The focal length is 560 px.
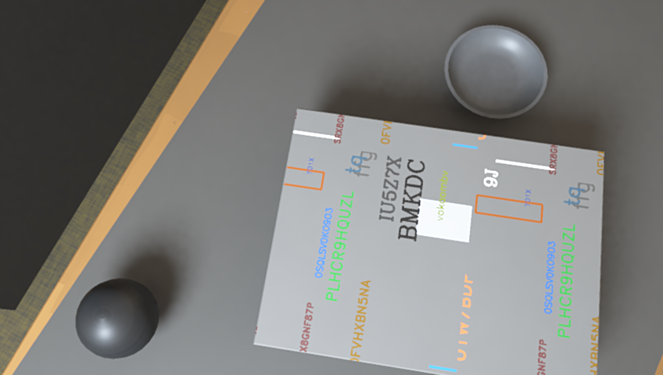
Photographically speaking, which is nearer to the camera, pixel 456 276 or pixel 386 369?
pixel 456 276

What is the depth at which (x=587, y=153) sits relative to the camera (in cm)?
40.0

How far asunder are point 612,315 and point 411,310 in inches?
6.84

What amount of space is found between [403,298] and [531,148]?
0.142m

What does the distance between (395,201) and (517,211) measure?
0.085 m

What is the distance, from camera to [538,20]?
0.499 m

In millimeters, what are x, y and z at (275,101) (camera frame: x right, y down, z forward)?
(-48, -73, 481)

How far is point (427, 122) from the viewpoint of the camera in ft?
1.557

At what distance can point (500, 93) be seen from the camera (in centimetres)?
47.6

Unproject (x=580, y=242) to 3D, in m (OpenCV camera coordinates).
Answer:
(0.170, 0.038, 0.383)

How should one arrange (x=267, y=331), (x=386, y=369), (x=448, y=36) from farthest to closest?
(x=448, y=36)
(x=386, y=369)
(x=267, y=331)

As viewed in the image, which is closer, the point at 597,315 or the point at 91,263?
the point at 597,315

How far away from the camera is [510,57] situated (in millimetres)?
485

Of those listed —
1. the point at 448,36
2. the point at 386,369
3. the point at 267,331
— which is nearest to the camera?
the point at 267,331

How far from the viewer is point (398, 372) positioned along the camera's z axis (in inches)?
16.63

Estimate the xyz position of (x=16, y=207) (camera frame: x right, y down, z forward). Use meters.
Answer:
(-0.523, 0.033, 0.935)

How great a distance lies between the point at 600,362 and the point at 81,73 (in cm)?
87.0

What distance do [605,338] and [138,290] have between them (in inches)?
13.73

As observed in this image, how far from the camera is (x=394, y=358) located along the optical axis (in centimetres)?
36.5

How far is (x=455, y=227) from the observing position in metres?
0.387

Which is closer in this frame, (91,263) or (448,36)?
(91,263)

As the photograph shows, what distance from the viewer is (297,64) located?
490mm

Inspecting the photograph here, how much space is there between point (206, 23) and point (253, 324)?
93.7cm
